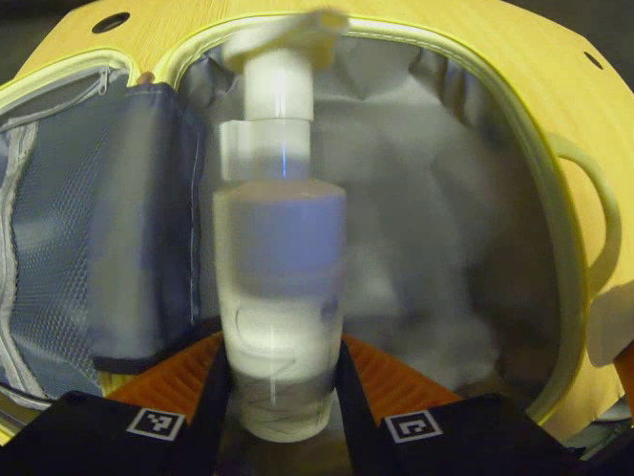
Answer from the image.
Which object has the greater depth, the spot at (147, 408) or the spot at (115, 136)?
The spot at (115, 136)
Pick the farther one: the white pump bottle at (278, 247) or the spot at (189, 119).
The spot at (189, 119)
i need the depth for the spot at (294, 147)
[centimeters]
9.9 cm
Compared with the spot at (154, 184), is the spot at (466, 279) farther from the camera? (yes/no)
Yes
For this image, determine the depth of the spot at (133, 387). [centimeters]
8.3 cm
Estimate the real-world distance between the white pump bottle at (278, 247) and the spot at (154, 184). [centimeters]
8.6 cm
